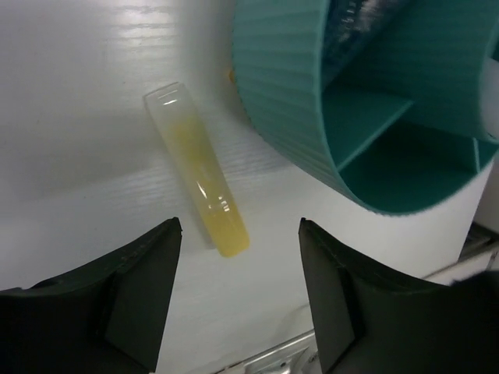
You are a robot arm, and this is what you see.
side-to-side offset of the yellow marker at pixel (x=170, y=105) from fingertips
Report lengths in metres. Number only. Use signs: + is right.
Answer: -0.038
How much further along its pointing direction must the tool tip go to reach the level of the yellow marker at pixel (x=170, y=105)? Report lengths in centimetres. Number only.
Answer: 6.2
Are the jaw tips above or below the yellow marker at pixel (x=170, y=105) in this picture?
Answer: below
